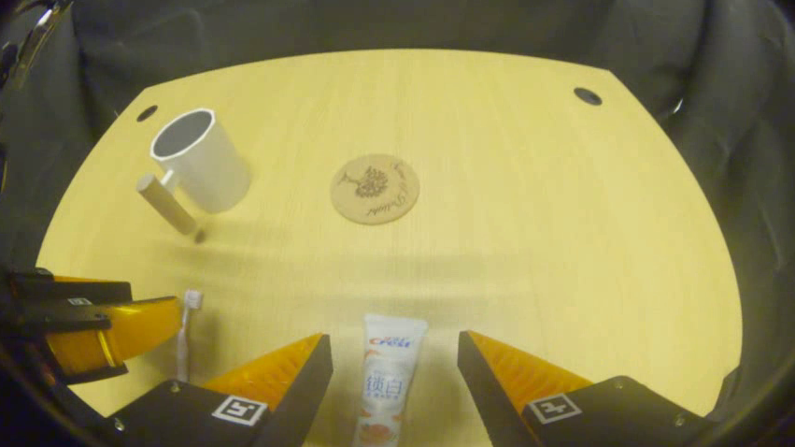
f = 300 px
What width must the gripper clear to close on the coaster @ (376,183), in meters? 0.095m
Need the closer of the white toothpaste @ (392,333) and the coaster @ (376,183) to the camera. The white toothpaste
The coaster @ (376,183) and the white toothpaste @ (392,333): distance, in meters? 0.179m
